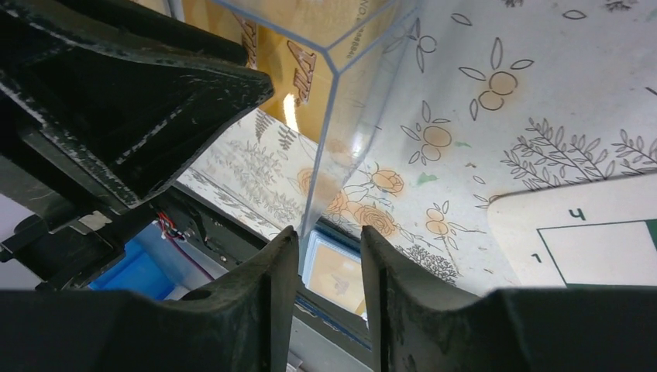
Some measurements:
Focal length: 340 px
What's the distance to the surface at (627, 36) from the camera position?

3.8 inches

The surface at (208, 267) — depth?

20.5 inches

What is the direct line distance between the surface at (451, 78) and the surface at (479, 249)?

3.9 inches

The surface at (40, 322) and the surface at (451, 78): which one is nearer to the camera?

the surface at (40, 322)

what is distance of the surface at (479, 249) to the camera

7.3 inches

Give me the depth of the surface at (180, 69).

4.9 inches

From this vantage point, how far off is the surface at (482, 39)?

4.6 inches

